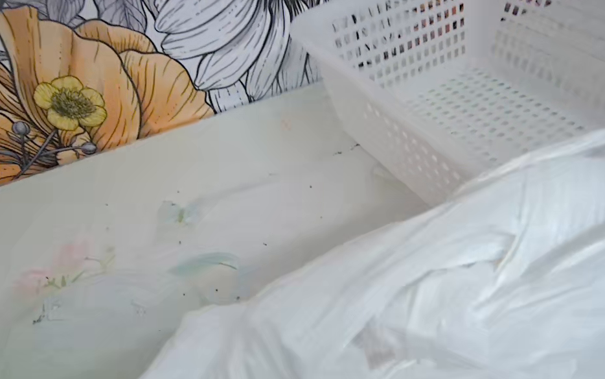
**Question:** I want to know how far the white perforated basket at x=394, y=72 is from the camera. Reply in plain English.
**Answer:** It's 463mm away.

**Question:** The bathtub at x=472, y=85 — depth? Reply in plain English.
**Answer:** This photo doesn't show any bathtub.

**Question:** Estimate how far from the lens the spot at pixel x=68, y=112 is. Reply in plain English.
**Answer:** 482mm.

